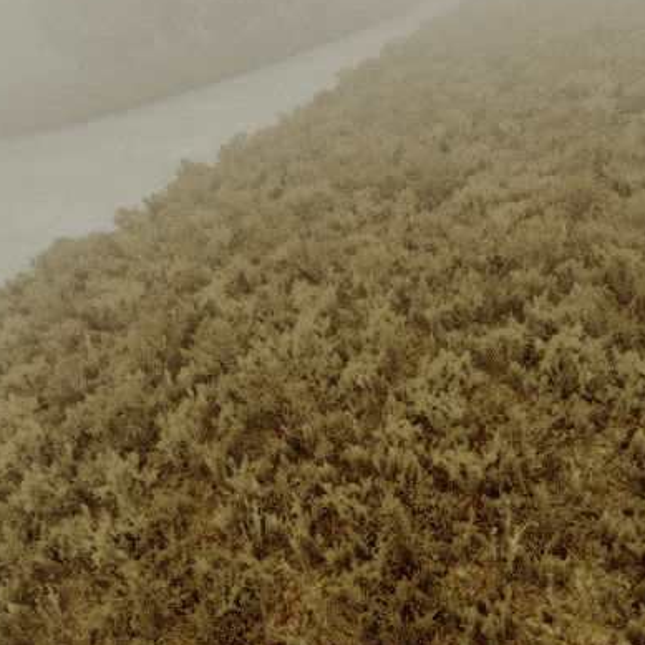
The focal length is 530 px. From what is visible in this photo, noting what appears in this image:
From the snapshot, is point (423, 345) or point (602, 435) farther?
point (423, 345)

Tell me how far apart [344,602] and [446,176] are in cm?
663

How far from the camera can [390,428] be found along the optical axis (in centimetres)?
475

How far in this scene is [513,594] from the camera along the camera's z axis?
12.9 ft

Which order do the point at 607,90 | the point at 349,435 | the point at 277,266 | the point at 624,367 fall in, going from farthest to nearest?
1. the point at 607,90
2. the point at 277,266
3. the point at 349,435
4. the point at 624,367

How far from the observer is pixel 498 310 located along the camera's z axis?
619 cm

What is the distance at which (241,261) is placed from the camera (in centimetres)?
800

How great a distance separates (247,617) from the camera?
408 centimetres

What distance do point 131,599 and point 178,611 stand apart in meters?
0.39

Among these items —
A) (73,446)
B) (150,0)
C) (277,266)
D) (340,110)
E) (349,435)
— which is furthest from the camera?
(150,0)

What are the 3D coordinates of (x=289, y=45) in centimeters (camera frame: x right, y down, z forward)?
(-195, -1619, 2885)

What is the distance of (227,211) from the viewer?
1034 centimetres

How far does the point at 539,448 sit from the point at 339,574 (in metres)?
1.85

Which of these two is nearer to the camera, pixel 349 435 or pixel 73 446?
pixel 349 435

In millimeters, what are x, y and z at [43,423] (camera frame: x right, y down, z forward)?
(-3134, 1083, 6239)

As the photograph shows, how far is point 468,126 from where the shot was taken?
34.6 feet

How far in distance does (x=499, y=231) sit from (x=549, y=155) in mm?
2881

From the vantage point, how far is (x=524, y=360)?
545 cm

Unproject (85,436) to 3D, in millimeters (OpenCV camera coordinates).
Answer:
(-2632, 1214, 6176)

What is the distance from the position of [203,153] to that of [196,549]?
13.7 metres

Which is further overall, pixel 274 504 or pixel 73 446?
pixel 73 446

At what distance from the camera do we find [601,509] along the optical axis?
4217mm

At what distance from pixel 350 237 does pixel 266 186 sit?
3.68m
